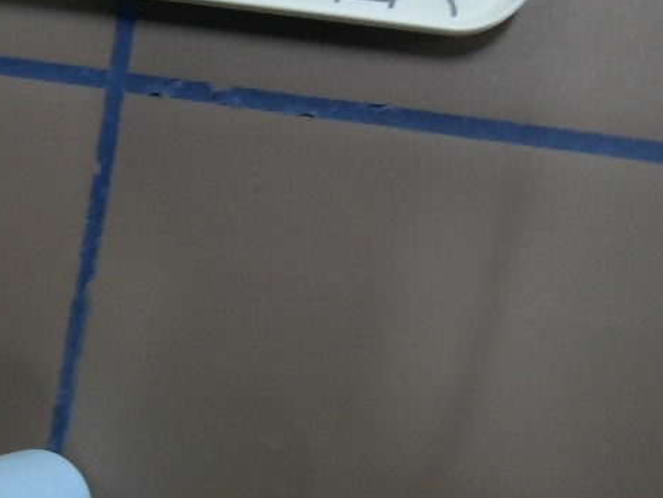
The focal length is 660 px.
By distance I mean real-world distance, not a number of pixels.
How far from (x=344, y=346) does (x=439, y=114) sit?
11.7 cm

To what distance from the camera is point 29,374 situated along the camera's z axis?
322mm

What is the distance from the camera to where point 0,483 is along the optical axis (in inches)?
10.14

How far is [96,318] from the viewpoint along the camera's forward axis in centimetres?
32.1

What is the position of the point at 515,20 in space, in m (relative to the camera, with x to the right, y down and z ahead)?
(0.084, -0.105, 0.313)

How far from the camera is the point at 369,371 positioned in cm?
31.1

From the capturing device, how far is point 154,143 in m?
0.322

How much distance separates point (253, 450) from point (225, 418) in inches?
0.78

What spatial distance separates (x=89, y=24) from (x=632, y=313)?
0.962 feet

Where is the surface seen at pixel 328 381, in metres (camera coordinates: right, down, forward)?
(-0.001, 0.063, 0.311)

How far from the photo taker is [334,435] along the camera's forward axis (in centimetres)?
31.0

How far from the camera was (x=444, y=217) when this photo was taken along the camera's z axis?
12.25 inches

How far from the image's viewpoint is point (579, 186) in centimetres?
30.8

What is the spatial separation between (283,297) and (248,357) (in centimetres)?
3.3

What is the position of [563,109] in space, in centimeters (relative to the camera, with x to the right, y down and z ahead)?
(10.5, -6.3, 31.0)

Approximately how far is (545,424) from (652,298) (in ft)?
0.241

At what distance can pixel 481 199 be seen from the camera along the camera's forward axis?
12.22 inches

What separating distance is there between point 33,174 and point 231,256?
4.36 inches
